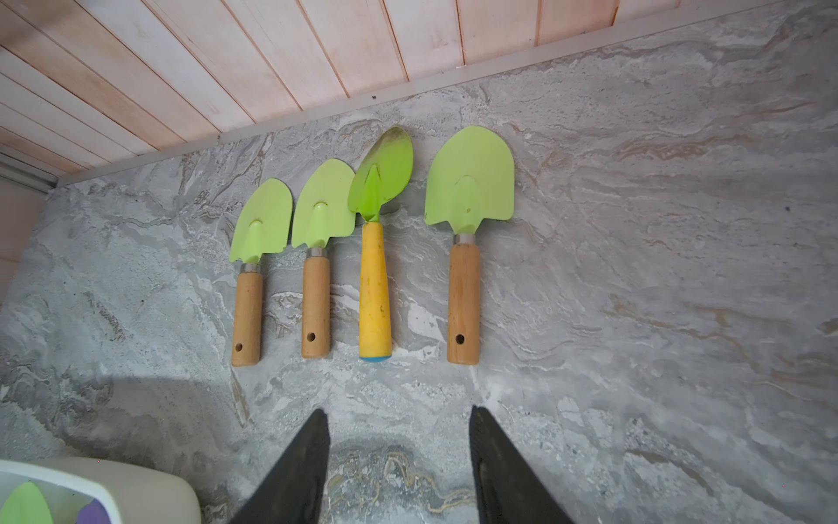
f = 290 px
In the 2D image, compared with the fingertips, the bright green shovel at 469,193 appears higher.
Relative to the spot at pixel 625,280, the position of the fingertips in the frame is lower.
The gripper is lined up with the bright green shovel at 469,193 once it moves 2 inches right and 1 inch up.
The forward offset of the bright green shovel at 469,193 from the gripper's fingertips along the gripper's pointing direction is 7 inches.
